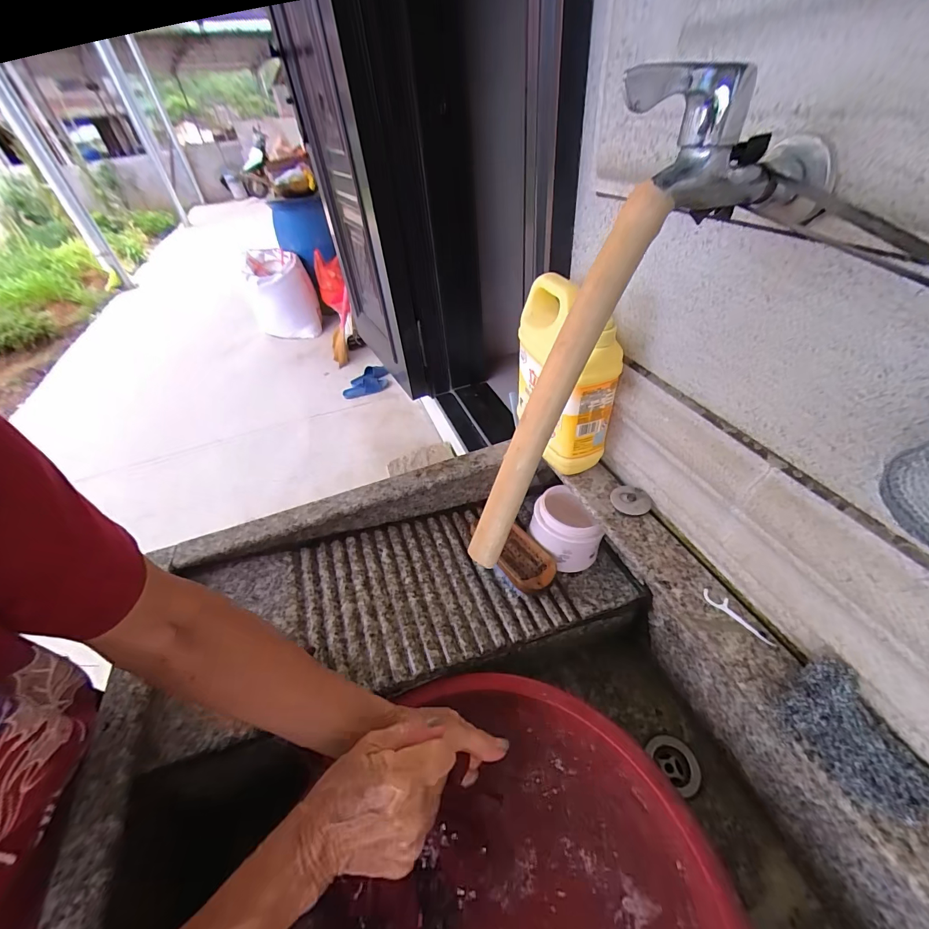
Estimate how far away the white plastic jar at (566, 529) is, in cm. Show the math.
Edge pixels: (540, 495), (592, 564)
Physical size ≈ 11.9 cm
Size in pixels = √((592 − 540)² + (564 − 495)²) = 86 px
Focal length ≈ 400 px
Depth = focal length × physical size / size in pixels = 400 × 11.9 / 86 = 55.3 cm
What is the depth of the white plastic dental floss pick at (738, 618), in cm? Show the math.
Edge pixels: (702, 591), (775, 642)
Physical size ≈ 8.5 cm
Size in pixels = √((775 − 702)² + (642 − 591)²) = 89 px
Depth = focal length × physical size / size in pixels = 400 × 8.5 / 89 = 38.2 cm
